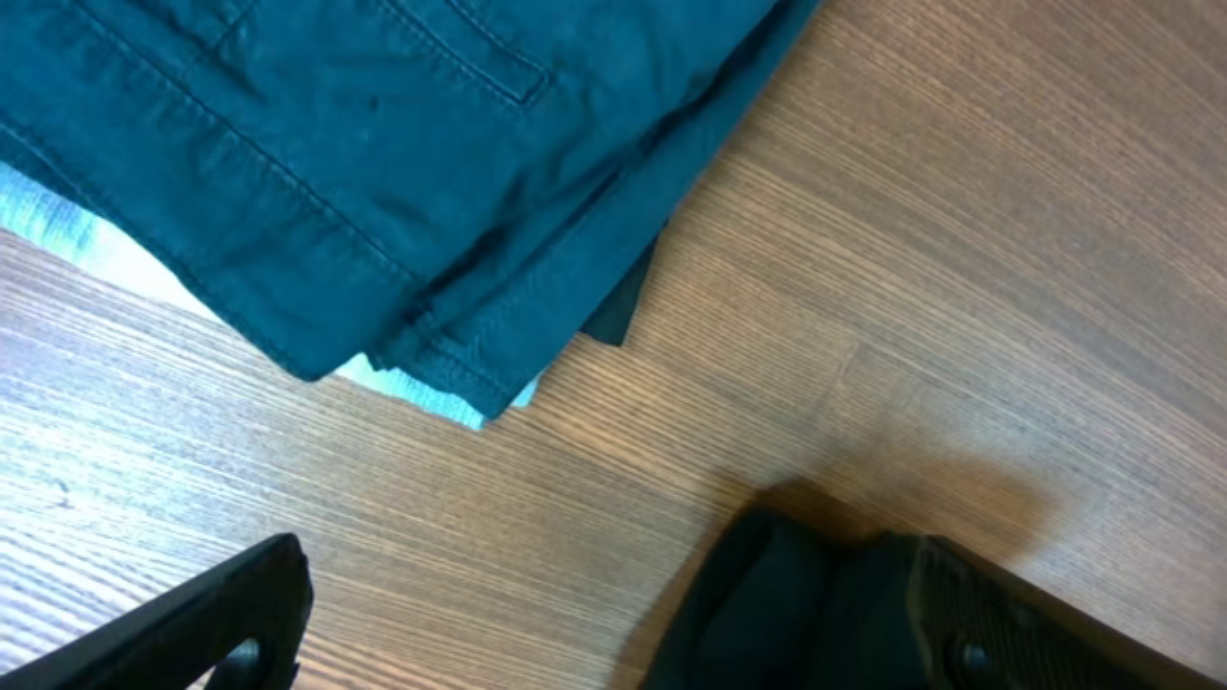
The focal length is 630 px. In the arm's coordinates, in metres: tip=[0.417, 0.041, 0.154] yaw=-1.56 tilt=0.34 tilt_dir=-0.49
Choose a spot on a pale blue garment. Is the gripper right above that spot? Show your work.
Pale blue garment: pixel (45, 219)
Spot straight below the gripper: (547, 363)
Offset right in the image ≈ -0.162 m
Offset up in the image ≈ 0.055 m
Image right, in the arm's axes = (cos(yaw), sin(yaw)) = (cos(-1.56), sin(-1.56)) = (0.011, -1.000)
Image up, in the arm's axes = (-sin(yaw), cos(yaw)) = (1.000, 0.011)
Move = offset right × image right + offset up × image up = -0.162 × (0.011, -1.000) + 0.055 × (1.000, 0.011) = (0.053, 0.163) m
Target = tip + move = (0.417, 0.041) + (0.053, 0.163) = (0.470, 0.204) m
Distance to move = √(0.053² + 0.163²) = 0.171 m
Lined up (within 0.02 m)? 0.171 ≥ 0.02, so no
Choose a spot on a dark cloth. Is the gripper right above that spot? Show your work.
Dark cloth: pixel (397, 169)
Spot straight below the gripper: (547, 363)
Offset right in the image ≈ -0.042 m
Offset up in the image ≈ 0.067 m
Image right, in the arm's axes = (cos(yaw), sin(yaw)) = (cos(-1.56), sin(-1.56)) = (0.011, -1.000)
Image up, in the arm's axes = (-sin(yaw), cos(yaw)) = (1.000, 0.011)
Move = offset right × image right + offset up × image up = -0.042 × (0.011, -1.000) + 0.067 × (1.000, 0.011) = (0.067, 0.043) m
Target = tip + move = (0.417, 0.041) + (0.067, 0.043) = (0.484, 0.084) m
Distance to move = √(0.067² + 0.043²) = 0.080 m
Lined up (within 0.02 m)? 0.080 ≥ 0.02, so no
